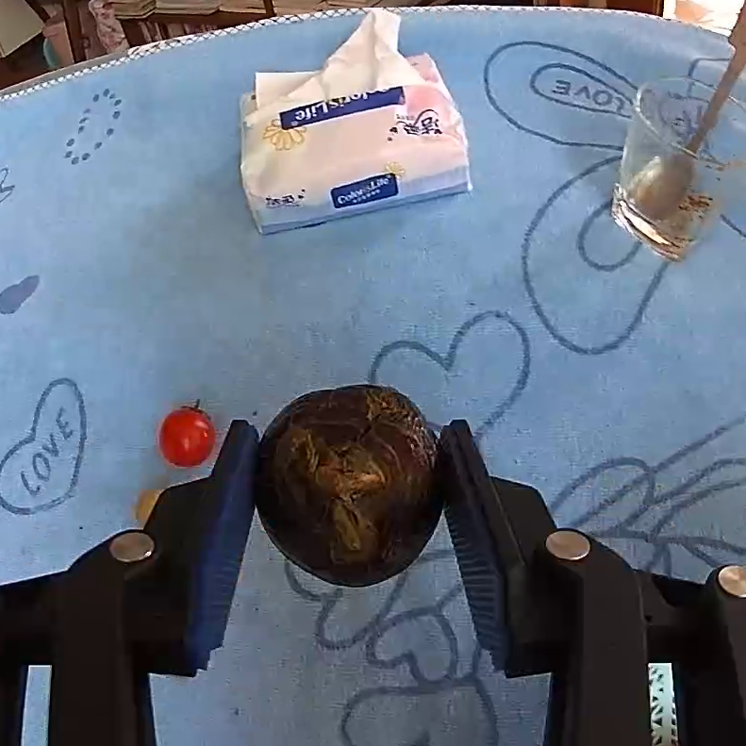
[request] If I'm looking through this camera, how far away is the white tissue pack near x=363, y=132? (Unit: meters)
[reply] 0.306 meters
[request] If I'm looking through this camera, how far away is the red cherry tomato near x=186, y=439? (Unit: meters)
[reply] 0.249 meters
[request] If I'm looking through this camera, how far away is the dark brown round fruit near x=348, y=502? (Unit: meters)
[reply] 0.104 meters
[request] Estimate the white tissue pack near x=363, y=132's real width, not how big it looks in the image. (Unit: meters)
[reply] 0.122 meters
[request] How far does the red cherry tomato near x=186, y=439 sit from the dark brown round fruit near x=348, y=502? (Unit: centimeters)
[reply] 16.4 centimeters
